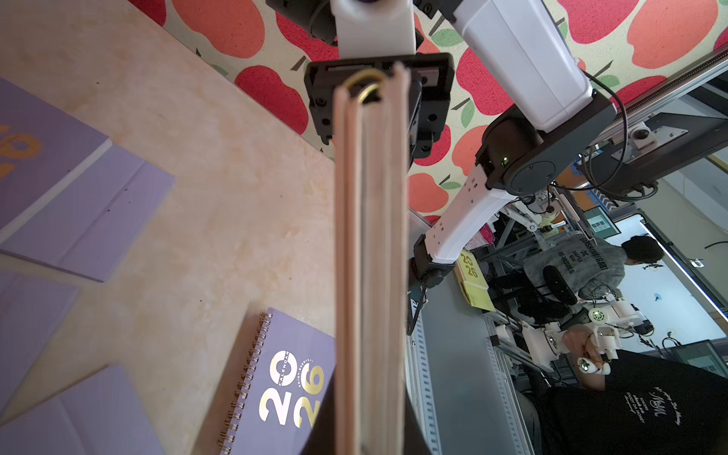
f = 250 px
Out of the spot at pixel (175, 104) and the spot at pixel (85, 349), the one further from the camera is the spot at pixel (175, 104).
Out of the spot at pixel (356, 416) and the spot at pixel (92, 221), the one further from the camera is the spot at pixel (92, 221).
Out of the spot at pixel (378, 356) and the spot at pixel (172, 319), the one further from the camera is the spot at pixel (172, 319).
The distance from the spot at pixel (85, 349) to the spot at pixel (175, 104) is three hundred thirty-nine millimetres.
The depth of the spot at pixel (131, 206) is three hundred millimetres.
The estimated distance from the spot at pixel (356, 416) to the spot at pixel (172, 319) is three hundred four millimetres.
The real-world distance between the spot at pixel (92, 221) and the spot at pixel (131, 206) is approximately thirty-eight millimetres.
